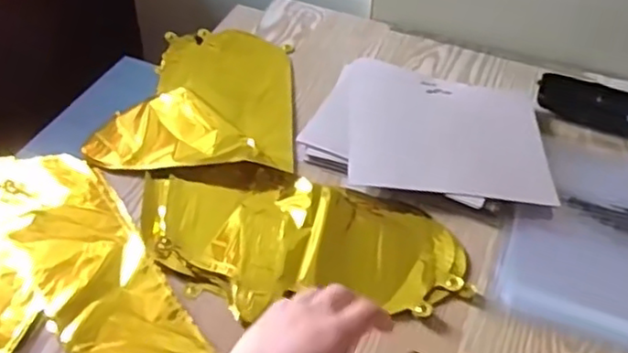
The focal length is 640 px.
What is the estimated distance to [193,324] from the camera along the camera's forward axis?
55.7 centimetres

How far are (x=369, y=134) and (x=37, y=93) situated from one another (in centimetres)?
84.5

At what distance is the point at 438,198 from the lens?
0.669m

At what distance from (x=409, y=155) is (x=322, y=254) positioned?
0.506 feet

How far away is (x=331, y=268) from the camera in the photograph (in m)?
0.604

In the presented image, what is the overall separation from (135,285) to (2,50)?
0.755 metres

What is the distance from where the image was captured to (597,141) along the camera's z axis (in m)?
0.754

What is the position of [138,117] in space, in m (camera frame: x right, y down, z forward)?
(-0.207, -0.069, 0.734)

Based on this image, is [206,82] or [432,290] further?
[206,82]

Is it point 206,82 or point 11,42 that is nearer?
point 206,82

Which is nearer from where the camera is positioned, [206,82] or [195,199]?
[195,199]

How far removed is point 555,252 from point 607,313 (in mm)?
63

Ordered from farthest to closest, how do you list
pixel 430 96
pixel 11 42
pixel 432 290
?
pixel 11 42
pixel 430 96
pixel 432 290

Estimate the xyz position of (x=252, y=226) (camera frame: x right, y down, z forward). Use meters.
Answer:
(-0.061, 0.047, 0.627)

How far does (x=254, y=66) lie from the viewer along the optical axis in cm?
80.9

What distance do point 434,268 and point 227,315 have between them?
0.189m

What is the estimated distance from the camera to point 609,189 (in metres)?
0.700

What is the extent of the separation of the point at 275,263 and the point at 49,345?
207 mm

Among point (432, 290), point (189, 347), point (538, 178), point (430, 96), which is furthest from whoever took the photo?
point (430, 96)

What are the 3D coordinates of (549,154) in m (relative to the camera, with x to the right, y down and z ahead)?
(0.242, -0.027, 0.729)

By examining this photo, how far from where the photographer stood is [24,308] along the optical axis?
0.546 meters

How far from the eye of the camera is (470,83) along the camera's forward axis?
2.605 feet

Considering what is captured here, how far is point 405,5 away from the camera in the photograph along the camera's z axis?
85.4 cm
